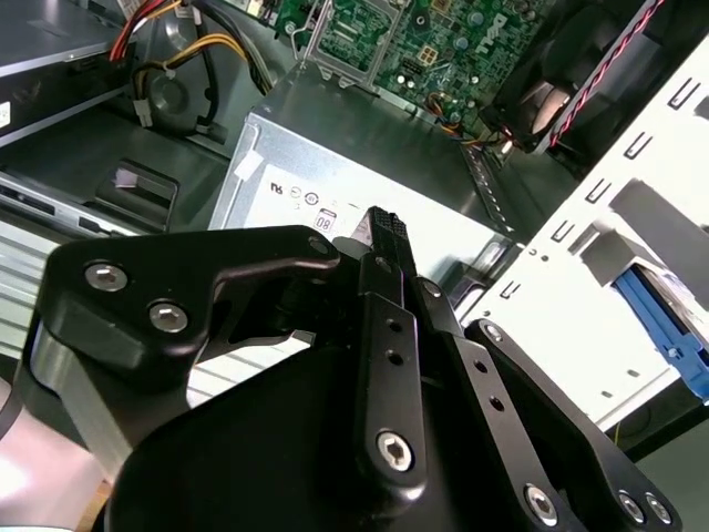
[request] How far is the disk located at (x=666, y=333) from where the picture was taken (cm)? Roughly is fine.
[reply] About 30 cm.
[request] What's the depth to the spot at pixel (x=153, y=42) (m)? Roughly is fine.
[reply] About 0.31 m.
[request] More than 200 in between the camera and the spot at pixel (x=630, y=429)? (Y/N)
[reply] N.
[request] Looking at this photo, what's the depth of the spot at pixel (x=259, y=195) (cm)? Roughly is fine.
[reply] About 21 cm.
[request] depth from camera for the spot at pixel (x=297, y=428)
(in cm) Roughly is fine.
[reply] About 7 cm.
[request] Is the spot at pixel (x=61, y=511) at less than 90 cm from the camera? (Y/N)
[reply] Y.
